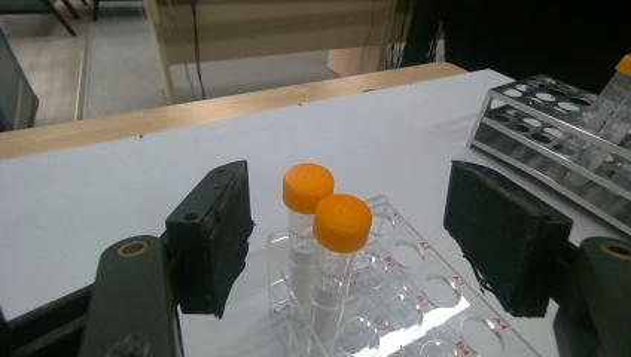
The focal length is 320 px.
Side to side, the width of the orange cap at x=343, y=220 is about 2 cm.
